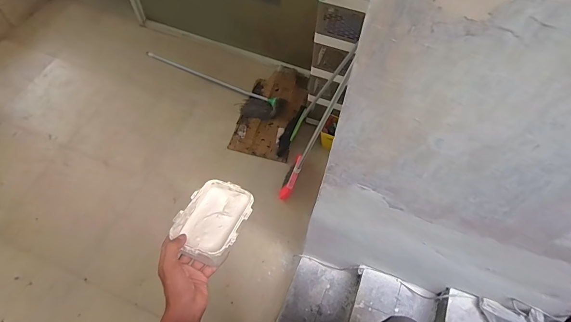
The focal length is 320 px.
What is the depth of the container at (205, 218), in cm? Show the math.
Edges: (230, 182), (189, 257)
Real size ~ 14.6 cm
Size in the image = sqrt((230 - 189)**2 + (257 - 182)**2) = 85 px
Distance from the camera = focal length * real size / size in the image = 320 * 14.6 / 85 = 55.0 cm
